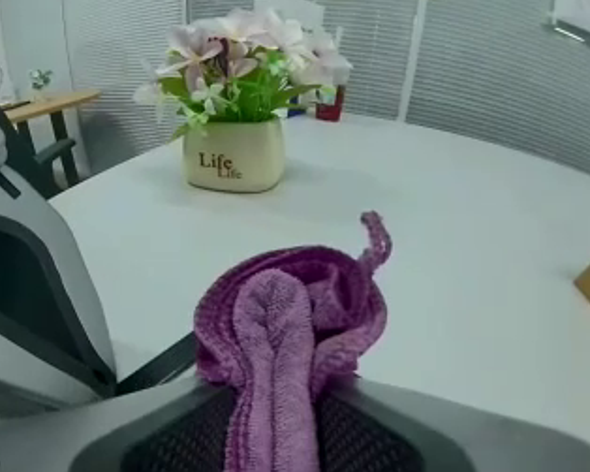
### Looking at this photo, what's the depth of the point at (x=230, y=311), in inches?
4.2 in

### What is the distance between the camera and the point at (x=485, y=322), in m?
0.185 m

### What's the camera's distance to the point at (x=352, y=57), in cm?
115.3 cm

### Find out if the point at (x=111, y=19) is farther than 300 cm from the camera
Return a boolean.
false

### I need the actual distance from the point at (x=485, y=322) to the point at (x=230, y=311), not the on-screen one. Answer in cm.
18.6 cm

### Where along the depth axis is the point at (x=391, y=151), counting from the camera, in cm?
50.9 cm

